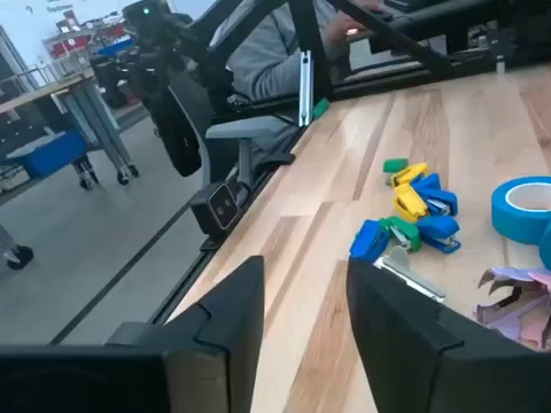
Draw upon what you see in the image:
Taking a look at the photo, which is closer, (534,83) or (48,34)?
(534,83)

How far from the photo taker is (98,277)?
1.987 m

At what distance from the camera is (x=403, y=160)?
42.5 cm

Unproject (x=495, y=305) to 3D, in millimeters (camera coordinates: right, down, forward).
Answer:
(144, 65, 244)

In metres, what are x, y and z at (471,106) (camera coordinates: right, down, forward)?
(0.281, -0.144, 0.536)

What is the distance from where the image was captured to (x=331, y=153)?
545 millimetres

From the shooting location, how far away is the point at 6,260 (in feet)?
8.303

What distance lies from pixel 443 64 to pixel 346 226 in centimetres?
44.2

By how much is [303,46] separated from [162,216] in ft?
6.250

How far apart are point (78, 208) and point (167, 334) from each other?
3.378m

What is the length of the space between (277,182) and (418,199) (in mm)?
213

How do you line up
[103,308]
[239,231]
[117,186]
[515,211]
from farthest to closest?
1. [117,186]
2. [103,308]
3. [239,231]
4. [515,211]

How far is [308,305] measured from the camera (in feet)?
0.998

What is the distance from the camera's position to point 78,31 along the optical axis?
3588 millimetres

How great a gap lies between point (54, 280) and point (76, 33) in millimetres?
2648

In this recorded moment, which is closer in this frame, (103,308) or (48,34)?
(103,308)

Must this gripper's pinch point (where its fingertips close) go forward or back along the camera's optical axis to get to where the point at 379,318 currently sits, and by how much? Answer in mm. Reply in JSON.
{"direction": "back", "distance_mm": 28}

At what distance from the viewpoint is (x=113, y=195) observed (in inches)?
119.40

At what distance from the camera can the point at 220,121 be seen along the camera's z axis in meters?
0.871

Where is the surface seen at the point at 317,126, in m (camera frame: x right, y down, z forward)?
(0.074, -0.140, 0.659)

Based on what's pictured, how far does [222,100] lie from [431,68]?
0.448 meters

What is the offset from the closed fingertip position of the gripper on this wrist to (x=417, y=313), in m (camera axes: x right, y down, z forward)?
(0.018, 0.001, -0.038)

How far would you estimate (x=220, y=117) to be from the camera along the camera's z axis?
87.3 centimetres

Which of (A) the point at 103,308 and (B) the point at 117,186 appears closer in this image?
(A) the point at 103,308

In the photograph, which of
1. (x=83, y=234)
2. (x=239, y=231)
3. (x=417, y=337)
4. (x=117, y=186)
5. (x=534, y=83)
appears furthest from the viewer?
(x=117, y=186)

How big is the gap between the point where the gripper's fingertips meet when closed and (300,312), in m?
0.202

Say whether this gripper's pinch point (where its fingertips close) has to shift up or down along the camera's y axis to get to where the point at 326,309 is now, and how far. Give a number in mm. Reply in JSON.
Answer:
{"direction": "down", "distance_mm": 62}
